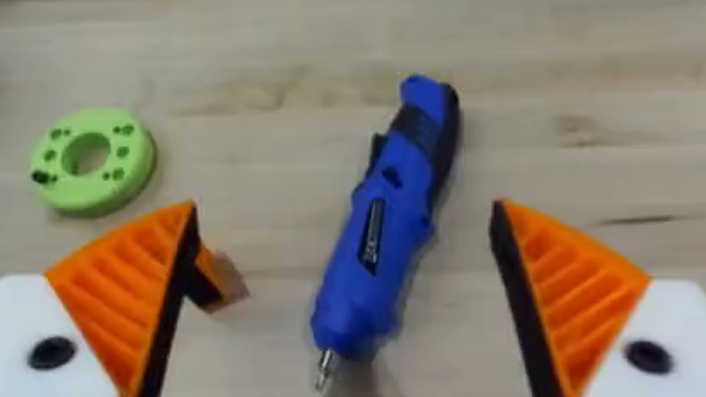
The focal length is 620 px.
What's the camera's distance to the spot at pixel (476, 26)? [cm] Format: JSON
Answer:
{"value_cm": 49.8}
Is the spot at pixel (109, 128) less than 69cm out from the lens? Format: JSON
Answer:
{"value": true}
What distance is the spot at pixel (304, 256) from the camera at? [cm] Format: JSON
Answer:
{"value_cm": 42.3}
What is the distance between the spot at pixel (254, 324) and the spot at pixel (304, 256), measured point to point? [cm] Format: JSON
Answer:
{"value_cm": 5.5}
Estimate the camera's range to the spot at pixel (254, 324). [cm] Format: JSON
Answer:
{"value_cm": 40.5}
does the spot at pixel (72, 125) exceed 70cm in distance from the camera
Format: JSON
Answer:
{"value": false}
